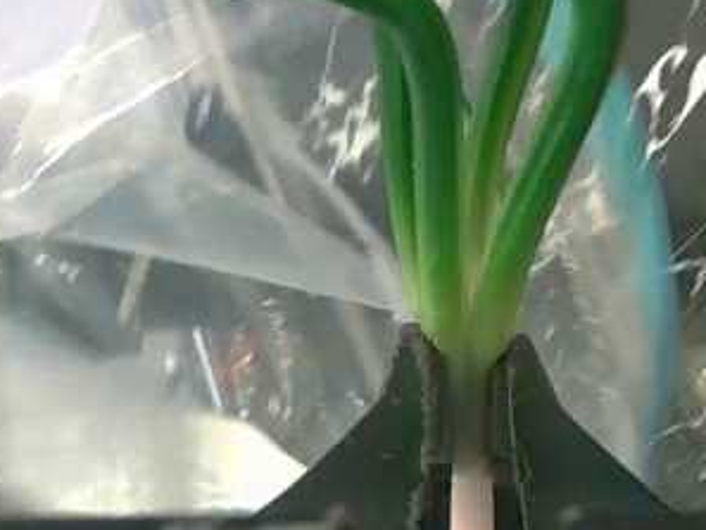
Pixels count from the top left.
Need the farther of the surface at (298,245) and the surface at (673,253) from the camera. The surface at (298,245)
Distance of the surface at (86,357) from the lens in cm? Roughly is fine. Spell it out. Forty-seven centimetres
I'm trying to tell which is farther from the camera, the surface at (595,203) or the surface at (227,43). The surface at (227,43)
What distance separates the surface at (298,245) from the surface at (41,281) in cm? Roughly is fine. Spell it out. Twelve centimetres
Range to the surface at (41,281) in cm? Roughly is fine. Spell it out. Forty-six centimetres
